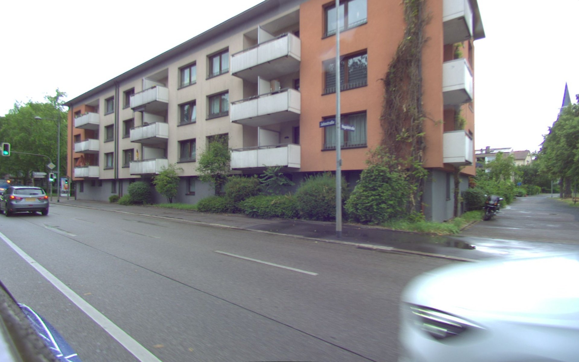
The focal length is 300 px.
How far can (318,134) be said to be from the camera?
1510cm

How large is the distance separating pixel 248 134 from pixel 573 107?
34.4 metres

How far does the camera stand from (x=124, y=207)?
2330 cm

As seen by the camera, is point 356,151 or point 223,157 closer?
point 356,151

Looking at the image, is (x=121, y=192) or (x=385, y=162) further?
(x=121, y=192)

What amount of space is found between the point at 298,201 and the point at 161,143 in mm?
17372

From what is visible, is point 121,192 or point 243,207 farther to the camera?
point 121,192

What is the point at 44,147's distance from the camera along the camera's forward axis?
49.0 meters

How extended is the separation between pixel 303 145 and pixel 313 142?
64cm

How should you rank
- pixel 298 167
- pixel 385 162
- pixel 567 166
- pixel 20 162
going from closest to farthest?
1. pixel 385 162
2. pixel 298 167
3. pixel 567 166
4. pixel 20 162

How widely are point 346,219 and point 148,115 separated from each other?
1961 cm

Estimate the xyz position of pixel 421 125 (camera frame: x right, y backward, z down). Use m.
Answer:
(5.45, -12.00, -2.09)

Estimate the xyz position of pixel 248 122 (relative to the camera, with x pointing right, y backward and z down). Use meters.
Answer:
(-2.18, -18.05, -3.34)

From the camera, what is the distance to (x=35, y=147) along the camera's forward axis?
49795 mm

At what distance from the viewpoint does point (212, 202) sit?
17729 millimetres

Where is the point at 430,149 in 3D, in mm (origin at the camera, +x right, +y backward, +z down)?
(5757, -11886, -1181)

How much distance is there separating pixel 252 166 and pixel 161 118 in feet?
44.3

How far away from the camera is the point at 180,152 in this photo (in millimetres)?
23267

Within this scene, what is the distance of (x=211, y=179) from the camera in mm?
18260

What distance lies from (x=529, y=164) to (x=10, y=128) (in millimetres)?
115609

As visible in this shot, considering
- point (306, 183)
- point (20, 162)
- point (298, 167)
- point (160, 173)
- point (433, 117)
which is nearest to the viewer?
point (433, 117)

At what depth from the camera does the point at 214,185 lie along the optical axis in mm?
20739

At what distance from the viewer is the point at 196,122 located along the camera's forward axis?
70.6 ft
